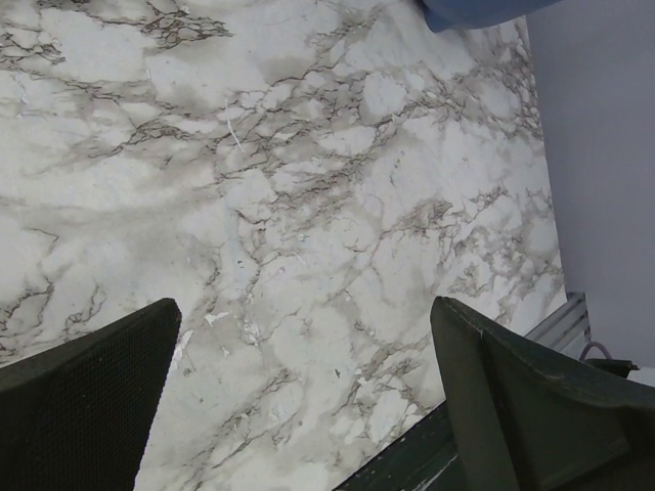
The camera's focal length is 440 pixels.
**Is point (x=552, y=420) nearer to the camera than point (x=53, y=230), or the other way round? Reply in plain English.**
Of point (x=53, y=230) and point (x=552, y=420), the shallower in depth is point (x=552, y=420).

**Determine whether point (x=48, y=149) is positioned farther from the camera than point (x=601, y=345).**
No.

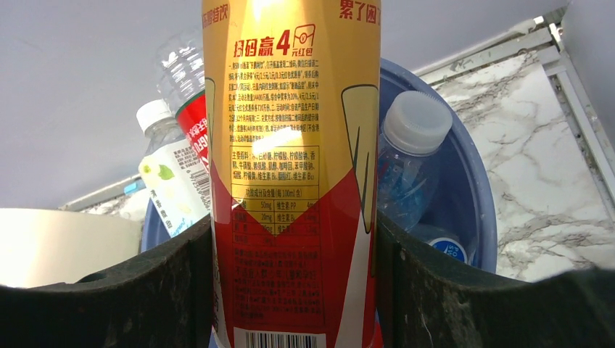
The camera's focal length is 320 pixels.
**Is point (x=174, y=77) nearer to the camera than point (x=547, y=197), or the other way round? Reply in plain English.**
Of point (x=547, y=197) and point (x=174, y=77), the shallower in depth is point (x=174, y=77).

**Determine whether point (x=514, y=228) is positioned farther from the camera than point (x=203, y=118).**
Yes.

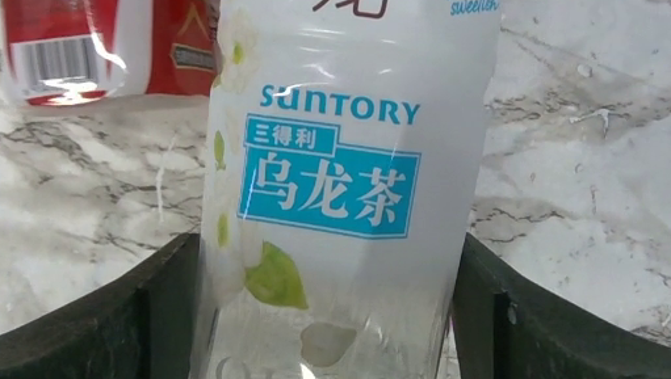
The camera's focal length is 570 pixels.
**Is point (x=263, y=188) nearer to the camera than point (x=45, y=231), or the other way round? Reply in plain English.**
Of point (x=45, y=231) and point (x=263, y=188), the shallower in depth is point (x=263, y=188).

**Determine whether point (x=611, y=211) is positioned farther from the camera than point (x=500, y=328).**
Yes.

